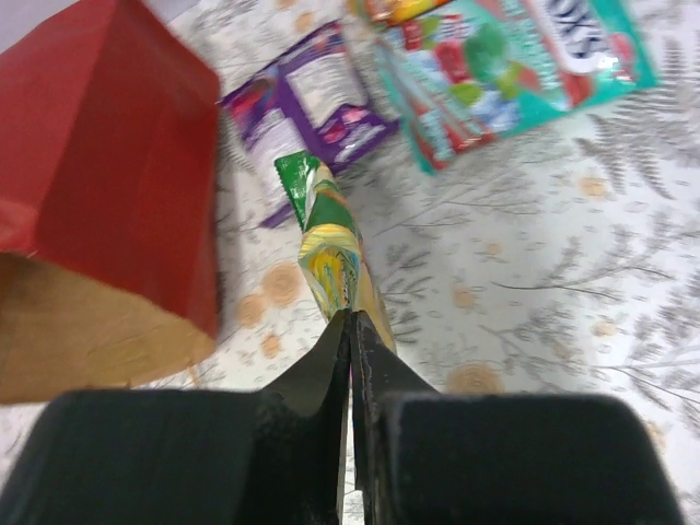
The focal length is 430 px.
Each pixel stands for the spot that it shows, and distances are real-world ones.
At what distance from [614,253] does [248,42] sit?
1.255ft

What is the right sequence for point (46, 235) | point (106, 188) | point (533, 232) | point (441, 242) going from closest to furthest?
point (46, 235)
point (106, 188)
point (533, 232)
point (441, 242)

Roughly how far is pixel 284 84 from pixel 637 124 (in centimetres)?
26.4

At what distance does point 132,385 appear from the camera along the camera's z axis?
0.41 m

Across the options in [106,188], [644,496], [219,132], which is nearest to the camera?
[644,496]

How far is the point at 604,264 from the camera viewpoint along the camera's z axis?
28.4 centimetres

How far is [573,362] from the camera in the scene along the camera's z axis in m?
0.28

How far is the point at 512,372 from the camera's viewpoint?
298 millimetres

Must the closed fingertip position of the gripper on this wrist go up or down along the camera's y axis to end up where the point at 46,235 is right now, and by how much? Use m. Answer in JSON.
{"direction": "up", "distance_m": 0.036}

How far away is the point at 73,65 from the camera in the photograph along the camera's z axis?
295 mm

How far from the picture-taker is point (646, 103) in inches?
11.23

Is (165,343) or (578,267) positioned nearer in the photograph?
(578,267)

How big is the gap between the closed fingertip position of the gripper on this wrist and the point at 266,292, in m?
0.25

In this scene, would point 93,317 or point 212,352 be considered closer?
point 212,352

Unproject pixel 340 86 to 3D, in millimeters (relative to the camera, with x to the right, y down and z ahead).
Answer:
(-10, -140, 332)

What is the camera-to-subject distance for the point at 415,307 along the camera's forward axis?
33.0 cm

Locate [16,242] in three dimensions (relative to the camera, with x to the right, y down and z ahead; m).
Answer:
(-0.177, -0.013, 0.222)

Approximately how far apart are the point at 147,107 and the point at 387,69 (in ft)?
0.63

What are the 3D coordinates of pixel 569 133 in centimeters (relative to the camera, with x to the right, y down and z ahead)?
(15.3, -9.5, 30.2)

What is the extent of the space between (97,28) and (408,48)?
0.23 metres

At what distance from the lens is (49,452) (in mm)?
32

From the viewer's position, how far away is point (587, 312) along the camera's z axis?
284mm

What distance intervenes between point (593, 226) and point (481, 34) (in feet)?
0.53

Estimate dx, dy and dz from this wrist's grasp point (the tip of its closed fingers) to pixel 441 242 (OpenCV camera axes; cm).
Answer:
(6.8, -3.8, 17.9)

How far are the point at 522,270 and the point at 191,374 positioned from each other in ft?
1.01

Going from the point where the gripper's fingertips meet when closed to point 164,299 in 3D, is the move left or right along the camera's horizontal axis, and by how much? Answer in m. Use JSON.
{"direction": "left", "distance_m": 0.131}
